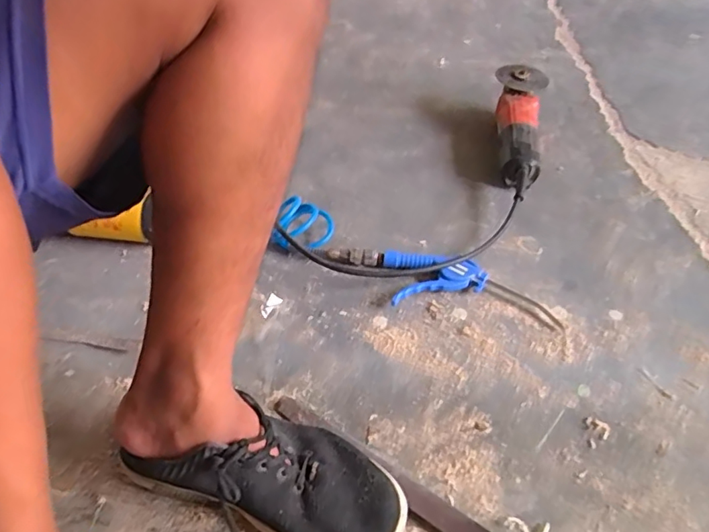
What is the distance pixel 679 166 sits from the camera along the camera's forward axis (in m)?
0.913

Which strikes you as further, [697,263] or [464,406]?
[697,263]

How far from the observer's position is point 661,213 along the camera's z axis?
80.9 centimetres

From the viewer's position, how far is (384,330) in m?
0.632

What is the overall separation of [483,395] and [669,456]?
18.6cm

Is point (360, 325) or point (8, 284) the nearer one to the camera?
point (8, 284)

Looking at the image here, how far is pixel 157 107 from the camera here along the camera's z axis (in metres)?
0.350

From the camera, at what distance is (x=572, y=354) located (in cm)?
61.3

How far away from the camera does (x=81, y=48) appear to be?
0.301m

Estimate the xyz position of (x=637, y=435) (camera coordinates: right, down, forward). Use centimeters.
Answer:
(29.0, 17.4, 54.6)

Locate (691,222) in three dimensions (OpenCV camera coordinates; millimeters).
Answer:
(499, -64, 791)

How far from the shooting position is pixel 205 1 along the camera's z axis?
1.002 feet

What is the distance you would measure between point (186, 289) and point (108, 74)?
163mm

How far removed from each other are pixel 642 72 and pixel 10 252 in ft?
4.167

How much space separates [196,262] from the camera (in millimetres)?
395

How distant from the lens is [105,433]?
53.0cm

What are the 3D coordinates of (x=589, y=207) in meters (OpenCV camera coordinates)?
(0.361, -0.089, 0.820)

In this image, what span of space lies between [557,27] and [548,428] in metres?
1.191

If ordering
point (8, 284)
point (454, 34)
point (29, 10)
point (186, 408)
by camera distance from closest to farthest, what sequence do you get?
1. point (8, 284)
2. point (29, 10)
3. point (186, 408)
4. point (454, 34)

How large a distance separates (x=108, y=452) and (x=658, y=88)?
120.9cm

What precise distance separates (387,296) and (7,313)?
1.525 feet

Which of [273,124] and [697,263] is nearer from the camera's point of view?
[273,124]

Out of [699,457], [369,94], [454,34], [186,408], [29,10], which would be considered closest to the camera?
[29,10]
